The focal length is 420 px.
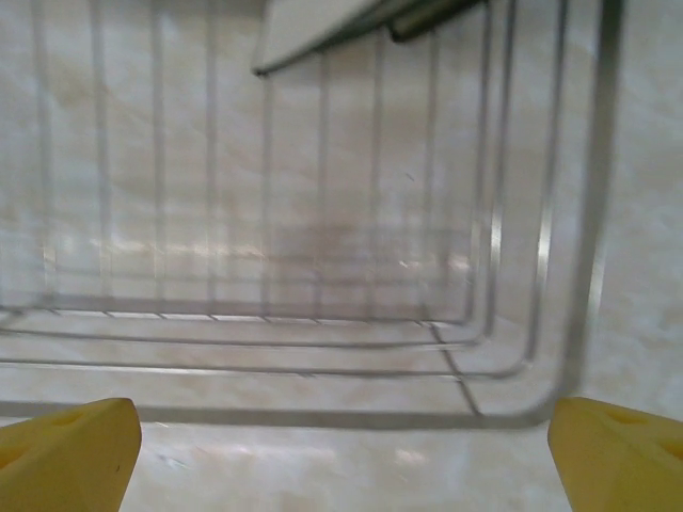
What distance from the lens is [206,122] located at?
9.83 inches

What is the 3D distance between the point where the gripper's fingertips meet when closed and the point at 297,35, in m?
0.161

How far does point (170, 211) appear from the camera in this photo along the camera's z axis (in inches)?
10.06

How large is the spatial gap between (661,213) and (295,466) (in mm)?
287

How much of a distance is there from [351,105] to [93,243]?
0.588 ft

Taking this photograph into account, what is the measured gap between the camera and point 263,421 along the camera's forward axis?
0.534ft

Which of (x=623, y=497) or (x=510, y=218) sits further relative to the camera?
(x=510, y=218)

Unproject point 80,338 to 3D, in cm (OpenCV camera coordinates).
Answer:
(-16.5, 4.9, 26.2)

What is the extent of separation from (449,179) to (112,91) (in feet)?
0.685

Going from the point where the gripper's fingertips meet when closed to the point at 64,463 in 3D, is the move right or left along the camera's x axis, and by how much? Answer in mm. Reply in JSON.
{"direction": "left", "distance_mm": 47}

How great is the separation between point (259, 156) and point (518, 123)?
158mm

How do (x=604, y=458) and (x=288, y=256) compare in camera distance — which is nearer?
(x=604, y=458)

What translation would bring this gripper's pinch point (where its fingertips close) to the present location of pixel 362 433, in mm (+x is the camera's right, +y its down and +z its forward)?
(13, 78, 182)

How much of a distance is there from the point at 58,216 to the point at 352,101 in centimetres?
19.2

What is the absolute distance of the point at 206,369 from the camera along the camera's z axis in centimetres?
26.7

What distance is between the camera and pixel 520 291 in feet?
0.877

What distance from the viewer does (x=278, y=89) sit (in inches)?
9.78

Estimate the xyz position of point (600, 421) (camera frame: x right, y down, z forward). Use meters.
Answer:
(0.048, 0.030, 0.078)

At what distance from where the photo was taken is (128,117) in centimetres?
24.8

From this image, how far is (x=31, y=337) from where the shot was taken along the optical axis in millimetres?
262

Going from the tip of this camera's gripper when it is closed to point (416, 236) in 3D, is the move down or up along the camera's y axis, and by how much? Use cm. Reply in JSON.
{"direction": "up", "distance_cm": 5.0}

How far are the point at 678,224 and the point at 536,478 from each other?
191 millimetres

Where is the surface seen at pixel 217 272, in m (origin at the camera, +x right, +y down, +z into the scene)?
(-0.077, 0.007, 0.260)

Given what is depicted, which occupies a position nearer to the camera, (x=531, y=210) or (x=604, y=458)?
(x=604, y=458)

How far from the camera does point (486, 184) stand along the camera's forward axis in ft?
0.848
